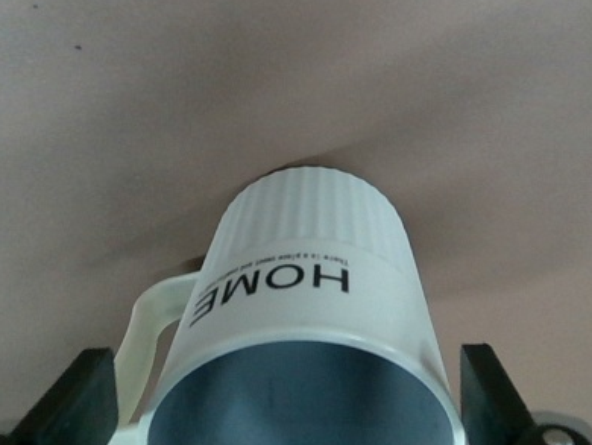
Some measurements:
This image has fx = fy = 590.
If grasping right here misses the handle, should the retry be further to the right or left in the camera view? left
If someone pokes the left side of the handle from the camera's perspective, does it slide closer or farther with respect to the cup? closer
If this image were a map with north pointing down, which of the handle or the cup would lie further north? the cup
